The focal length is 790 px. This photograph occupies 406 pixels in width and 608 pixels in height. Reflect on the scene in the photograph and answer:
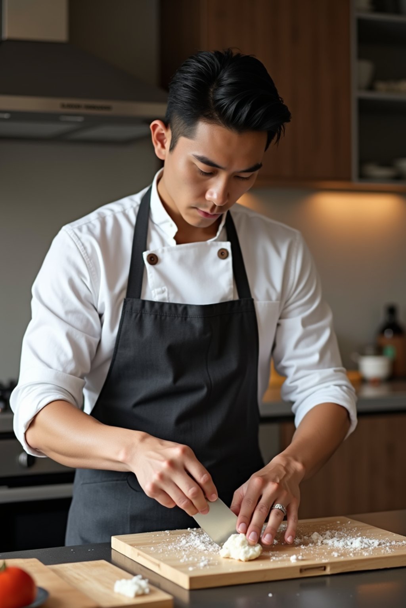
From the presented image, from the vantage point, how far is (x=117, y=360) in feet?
4.83

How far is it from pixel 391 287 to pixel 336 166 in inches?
26.8

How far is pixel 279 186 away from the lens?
2965 mm

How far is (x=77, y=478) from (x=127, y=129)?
4.57ft

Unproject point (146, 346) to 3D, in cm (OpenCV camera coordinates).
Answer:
(-11, 8, 147)

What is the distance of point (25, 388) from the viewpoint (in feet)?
4.48

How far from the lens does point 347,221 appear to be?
3.28 m

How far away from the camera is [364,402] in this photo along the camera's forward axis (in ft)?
8.55

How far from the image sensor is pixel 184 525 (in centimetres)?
142

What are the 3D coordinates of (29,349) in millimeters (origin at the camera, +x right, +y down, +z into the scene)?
(-309, 81, 1403)

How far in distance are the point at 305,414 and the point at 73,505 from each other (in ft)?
1.61

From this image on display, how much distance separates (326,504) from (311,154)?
1.26 m

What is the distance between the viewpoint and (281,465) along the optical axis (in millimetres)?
1354

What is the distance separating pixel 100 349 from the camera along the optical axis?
4.88ft

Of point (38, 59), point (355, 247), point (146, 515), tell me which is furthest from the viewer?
point (355, 247)

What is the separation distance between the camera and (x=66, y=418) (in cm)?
129

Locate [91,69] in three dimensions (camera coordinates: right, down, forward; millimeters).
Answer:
(-349, -737, 2479)

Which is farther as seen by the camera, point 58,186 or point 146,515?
point 58,186

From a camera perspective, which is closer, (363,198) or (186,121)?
(186,121)

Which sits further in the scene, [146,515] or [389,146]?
[389,146]

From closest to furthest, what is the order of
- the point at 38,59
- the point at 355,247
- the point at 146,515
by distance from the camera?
the point at 146,515 < the point at 38,59 < the point at 355,247

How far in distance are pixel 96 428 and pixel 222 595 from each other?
1.24 feet

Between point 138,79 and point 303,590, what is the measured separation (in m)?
1.88
